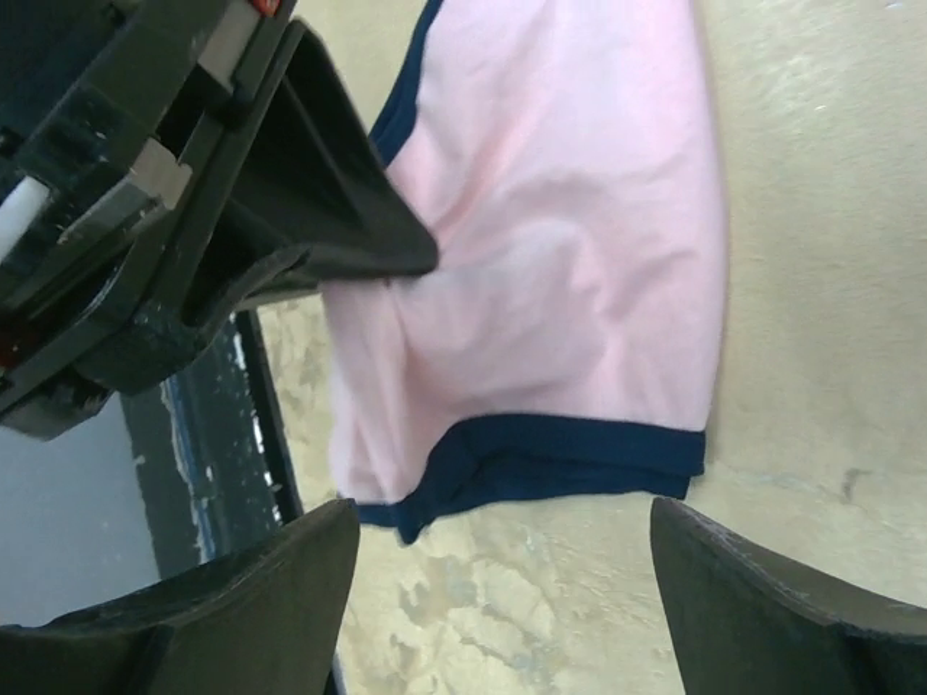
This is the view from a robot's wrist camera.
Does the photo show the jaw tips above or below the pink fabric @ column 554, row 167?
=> In the photo, the jaw tips are below the pink fabric @ column 554, row 167.
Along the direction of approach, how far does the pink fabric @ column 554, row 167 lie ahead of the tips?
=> 13.2 cm along the approach axis.
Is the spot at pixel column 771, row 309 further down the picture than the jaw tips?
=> No.
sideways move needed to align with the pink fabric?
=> About 2.1 cm to the right.
